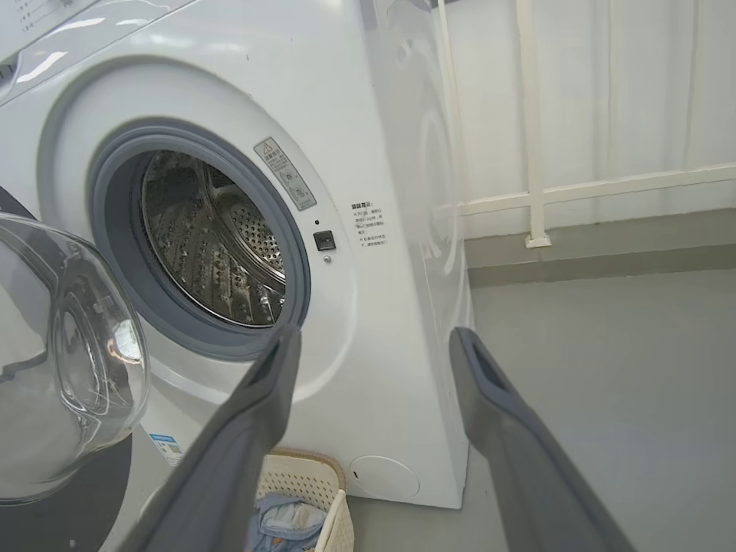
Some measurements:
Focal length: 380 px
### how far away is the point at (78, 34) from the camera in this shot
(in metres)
It's roughly 0.365 m from the lens.

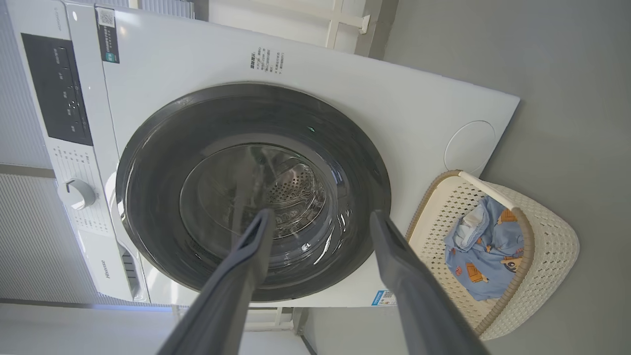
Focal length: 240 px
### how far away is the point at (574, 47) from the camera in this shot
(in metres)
It's roughly 0.345 m from the lens.

